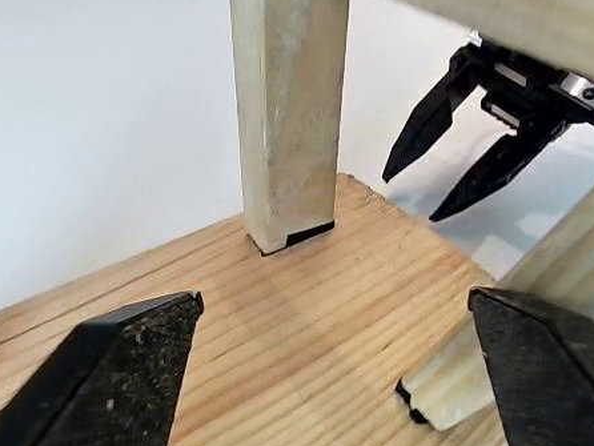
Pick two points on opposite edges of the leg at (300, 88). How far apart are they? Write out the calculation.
Physical size ≈ 3.9 cm
Endpoints: (237, 92), (342, 86)
Size in pixels = sqrt((342 - 237)^2 + (92 - 86)^2) = 105 px
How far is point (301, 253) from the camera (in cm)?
18.9
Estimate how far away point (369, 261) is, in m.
0.188
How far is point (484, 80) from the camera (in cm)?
23.6
